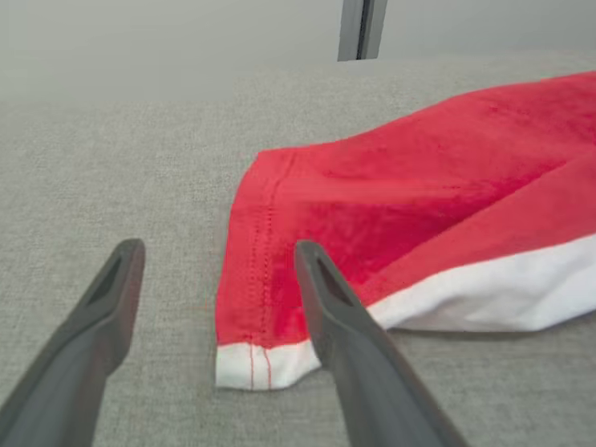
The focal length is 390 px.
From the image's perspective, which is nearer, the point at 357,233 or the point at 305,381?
the point at 305,381

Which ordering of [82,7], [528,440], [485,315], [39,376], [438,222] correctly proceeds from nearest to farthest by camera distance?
[39,376], [528,440], [485,315], [438,222], [82,7]

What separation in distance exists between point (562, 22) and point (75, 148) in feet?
2.369

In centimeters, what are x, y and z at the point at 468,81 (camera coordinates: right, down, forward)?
(12.2, -10.4, 30.5)

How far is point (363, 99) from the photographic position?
0.285m

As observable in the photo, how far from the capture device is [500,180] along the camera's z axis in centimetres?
17.8

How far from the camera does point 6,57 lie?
1.831 ft

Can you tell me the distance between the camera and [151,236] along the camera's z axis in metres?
0.181

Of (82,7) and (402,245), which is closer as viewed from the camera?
(402,245)

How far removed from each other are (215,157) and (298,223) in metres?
0.094

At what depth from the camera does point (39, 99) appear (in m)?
0.323

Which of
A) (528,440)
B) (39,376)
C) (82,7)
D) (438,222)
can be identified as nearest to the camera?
(39,376)

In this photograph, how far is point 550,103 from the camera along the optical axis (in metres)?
0.206

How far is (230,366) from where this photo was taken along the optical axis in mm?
131

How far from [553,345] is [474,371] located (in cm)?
3.1

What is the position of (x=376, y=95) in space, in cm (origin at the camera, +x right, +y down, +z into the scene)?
(5.4, -9.0, 28.8)

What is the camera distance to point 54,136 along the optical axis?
0.861ft

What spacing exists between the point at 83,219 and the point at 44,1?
52.8cm

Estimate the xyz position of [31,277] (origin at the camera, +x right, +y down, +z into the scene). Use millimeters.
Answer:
(-121, 25, 162)

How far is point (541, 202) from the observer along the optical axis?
0.165 m

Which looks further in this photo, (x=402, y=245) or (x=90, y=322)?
(x=402, y=245)

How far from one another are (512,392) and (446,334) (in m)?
0.026

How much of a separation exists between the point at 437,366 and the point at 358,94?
8.16 inches
